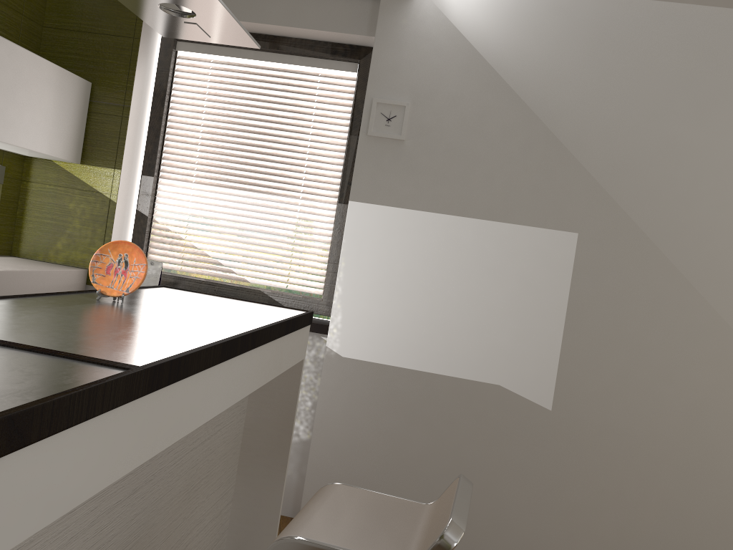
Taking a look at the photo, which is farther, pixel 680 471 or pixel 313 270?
pixel 313 270

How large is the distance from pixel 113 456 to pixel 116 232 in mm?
2549

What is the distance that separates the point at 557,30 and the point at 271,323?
199 centimetres

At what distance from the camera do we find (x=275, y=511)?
8.55 feet

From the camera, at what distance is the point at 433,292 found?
10.0ft

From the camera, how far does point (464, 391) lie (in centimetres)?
304

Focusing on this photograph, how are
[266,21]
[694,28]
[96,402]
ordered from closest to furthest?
[96,402], [694,28], [266,21]

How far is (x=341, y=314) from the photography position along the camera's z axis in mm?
3107

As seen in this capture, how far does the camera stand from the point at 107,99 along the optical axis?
3359 mm

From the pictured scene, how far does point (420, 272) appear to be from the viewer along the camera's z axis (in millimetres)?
3057

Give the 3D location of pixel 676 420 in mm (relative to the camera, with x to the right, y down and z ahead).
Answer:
(1426, 670, 2918)

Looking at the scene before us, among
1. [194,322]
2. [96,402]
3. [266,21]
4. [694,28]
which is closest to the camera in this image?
[96,402]

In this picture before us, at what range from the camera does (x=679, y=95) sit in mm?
2898

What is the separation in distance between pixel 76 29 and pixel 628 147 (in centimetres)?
288

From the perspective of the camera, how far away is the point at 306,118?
3432mm

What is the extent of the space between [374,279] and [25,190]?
6.45ft

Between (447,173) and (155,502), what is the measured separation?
6.34ft

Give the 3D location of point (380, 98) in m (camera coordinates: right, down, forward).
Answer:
(0.07, -0.85, 3.07)

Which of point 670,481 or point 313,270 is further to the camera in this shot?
point 313,270

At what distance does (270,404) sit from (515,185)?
1.51 meters

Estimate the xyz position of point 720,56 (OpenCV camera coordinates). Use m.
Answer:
(1.60, -0.99, 2.87)

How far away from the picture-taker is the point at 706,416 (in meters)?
2.90
